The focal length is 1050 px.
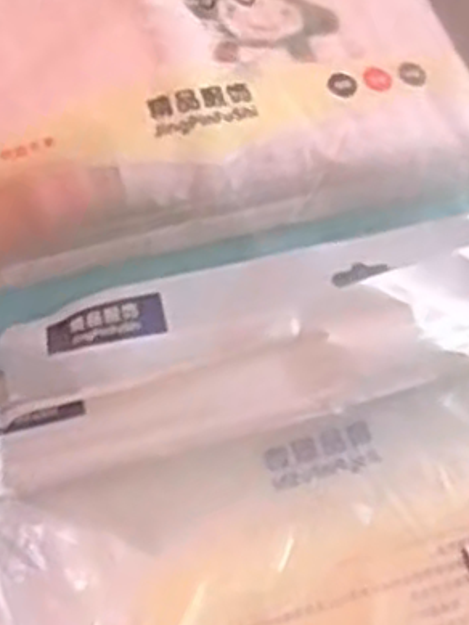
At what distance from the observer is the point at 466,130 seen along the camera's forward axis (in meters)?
0.467

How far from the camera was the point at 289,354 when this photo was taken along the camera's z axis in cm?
39.9

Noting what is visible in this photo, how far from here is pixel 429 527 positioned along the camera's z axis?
40.0 centimetres

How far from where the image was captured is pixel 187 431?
0.393m

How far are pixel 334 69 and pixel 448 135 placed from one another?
5.7cm

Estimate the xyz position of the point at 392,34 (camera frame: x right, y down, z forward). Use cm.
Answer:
(7.1, -12.5, 48.5)

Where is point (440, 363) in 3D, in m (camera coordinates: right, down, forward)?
(0.080, 0.020, 0.411)

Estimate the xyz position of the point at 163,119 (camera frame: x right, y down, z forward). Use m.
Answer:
(-0.029, -0.077, 0.429)

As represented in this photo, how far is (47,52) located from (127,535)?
205 mm

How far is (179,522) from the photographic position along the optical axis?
1.275 feet

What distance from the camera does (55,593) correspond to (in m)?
0.359

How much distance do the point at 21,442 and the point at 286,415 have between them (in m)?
0.101

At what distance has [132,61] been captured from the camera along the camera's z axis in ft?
1.463

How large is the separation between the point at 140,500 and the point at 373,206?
17.0 cm

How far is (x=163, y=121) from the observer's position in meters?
0.428

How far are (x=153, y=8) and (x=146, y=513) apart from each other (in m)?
0.218

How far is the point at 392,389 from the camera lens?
0.405m
